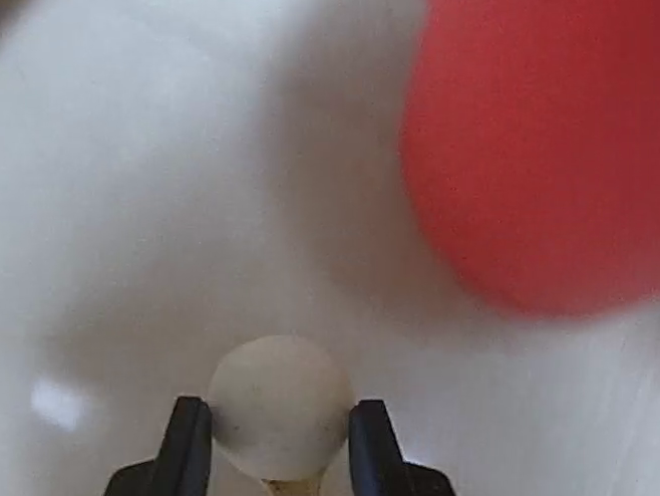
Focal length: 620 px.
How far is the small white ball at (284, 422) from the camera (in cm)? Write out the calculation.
Real span ≈ 3.0 cm
Endpoints: (272, 337), (292, 480)
Span in pixels = √((292 − 272)² + (480 − 337)²) = 144 px
Depth = focal length × real span / span in pixels = 620 × 3.0 / 144 = 12.9 cm
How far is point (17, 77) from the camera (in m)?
0.250
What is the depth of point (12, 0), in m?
0.262
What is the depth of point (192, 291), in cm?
22.5
